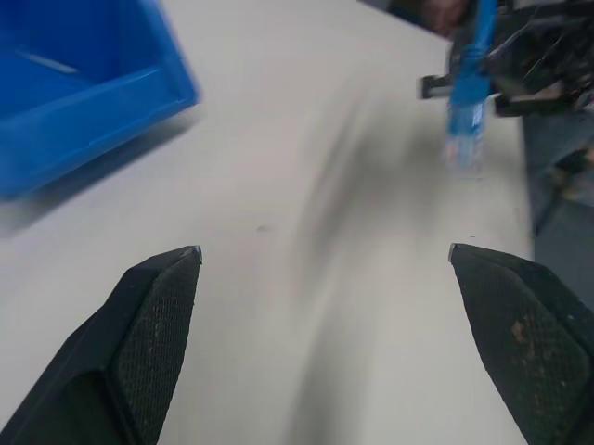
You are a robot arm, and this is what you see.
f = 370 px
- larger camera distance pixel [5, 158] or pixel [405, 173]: Pixel [405, 173]
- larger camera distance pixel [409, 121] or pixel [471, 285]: Pixel [409, 121]
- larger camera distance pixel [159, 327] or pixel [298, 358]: Pixel [298, 358]
